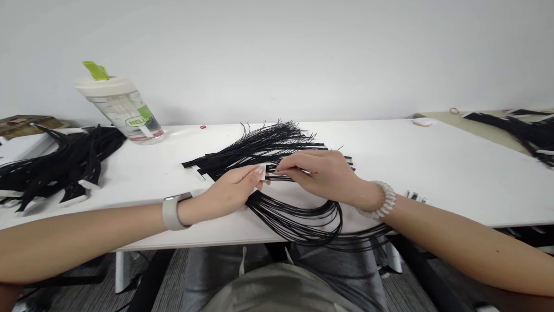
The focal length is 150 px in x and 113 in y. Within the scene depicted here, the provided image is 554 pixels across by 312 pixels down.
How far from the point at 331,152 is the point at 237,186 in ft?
0.409

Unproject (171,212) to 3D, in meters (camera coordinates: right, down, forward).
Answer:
(-0.121, 0.085, 0.169)

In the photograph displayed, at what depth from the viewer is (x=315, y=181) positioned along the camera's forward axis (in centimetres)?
18.9

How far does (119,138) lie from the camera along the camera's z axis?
14.10 inches

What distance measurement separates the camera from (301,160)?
0.176 m

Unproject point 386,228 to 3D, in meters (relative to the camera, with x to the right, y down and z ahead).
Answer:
(0.142, 0.127, 0.221)

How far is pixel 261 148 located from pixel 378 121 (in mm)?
409

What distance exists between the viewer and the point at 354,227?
0.223 metres

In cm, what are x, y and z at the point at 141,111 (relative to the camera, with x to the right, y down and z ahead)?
(-30.8, -13.4, 31.9)

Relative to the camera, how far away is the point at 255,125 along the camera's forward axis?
1.578 ft

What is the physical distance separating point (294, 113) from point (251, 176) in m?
1.284

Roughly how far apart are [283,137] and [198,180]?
23.7 centimetres

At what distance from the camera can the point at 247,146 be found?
1.139 feet

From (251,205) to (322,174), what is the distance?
10.9cm

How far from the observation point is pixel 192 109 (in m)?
1.187

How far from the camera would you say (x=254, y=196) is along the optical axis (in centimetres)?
21.1

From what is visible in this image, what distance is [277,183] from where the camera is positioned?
281mm
